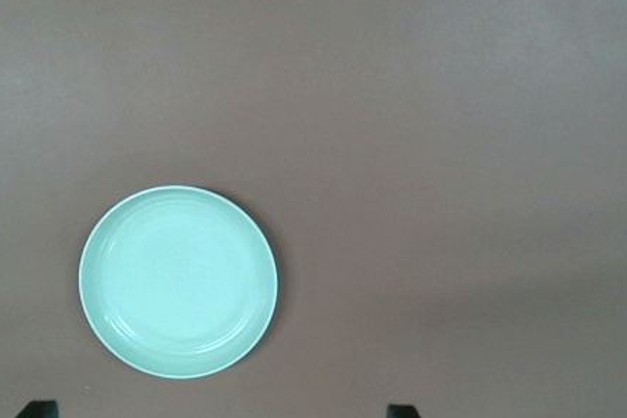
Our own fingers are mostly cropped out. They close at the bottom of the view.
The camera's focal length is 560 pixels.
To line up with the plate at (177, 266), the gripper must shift left.
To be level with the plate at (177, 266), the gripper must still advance 16 in.
